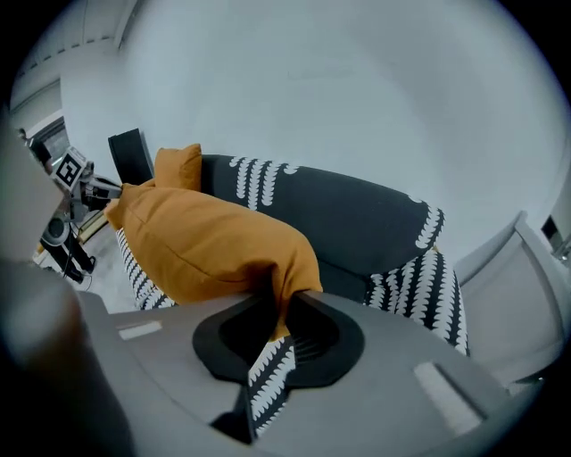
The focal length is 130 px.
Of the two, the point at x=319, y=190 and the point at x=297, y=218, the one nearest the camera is the point at x=319, y=190.
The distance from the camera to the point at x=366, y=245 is 15.6 inches.
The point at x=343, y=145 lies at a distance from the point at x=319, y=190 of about 6.1 inches.
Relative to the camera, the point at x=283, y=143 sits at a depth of 17.0 inches.
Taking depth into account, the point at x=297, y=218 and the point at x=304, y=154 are 8.7 inches apart.
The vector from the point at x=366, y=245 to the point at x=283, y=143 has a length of 17.6 inches.
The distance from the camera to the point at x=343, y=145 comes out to 13.8 inches.
